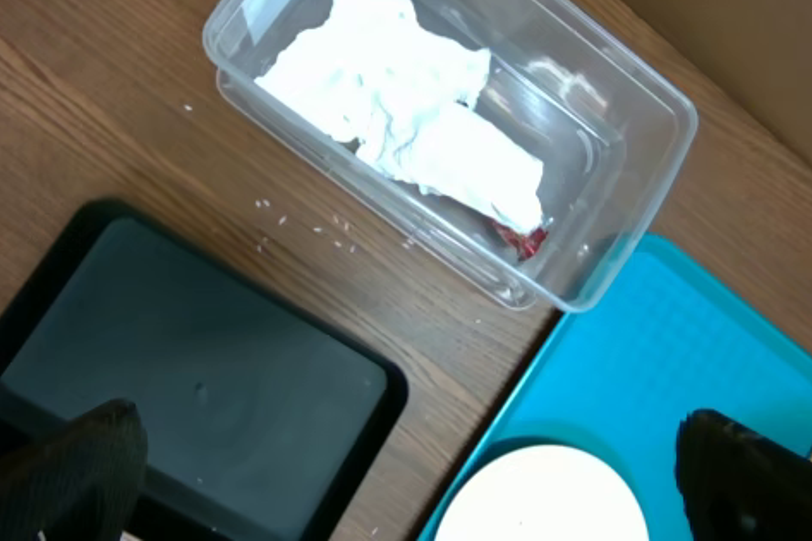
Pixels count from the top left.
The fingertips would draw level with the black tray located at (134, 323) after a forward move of 27 cm.
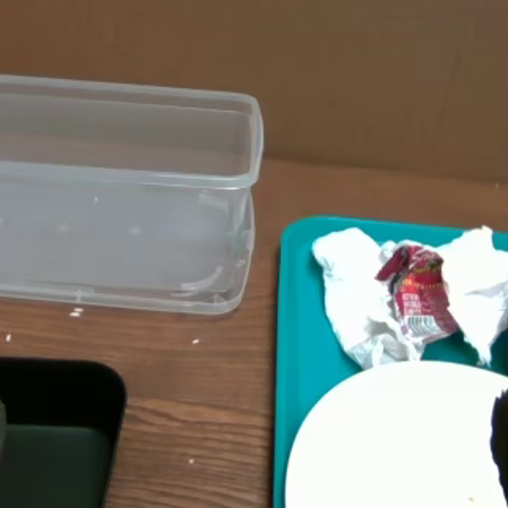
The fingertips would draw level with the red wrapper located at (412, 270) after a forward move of 24 cm.
